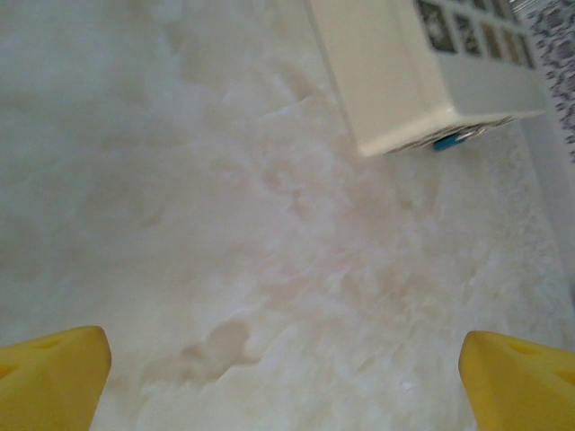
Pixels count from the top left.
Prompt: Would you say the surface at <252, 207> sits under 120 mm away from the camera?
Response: no

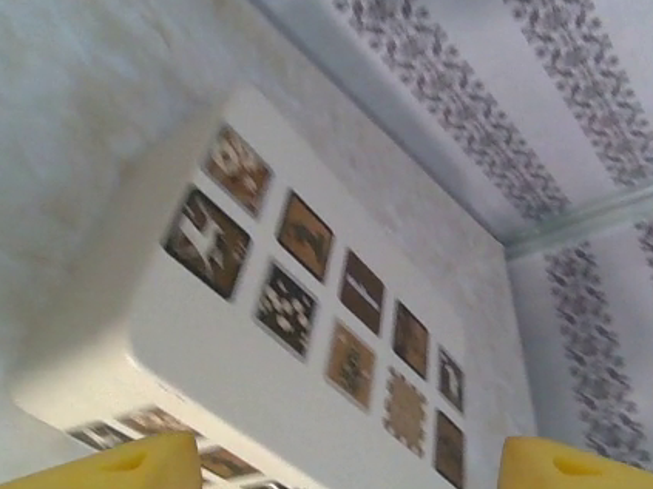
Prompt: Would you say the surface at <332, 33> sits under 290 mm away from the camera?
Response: no

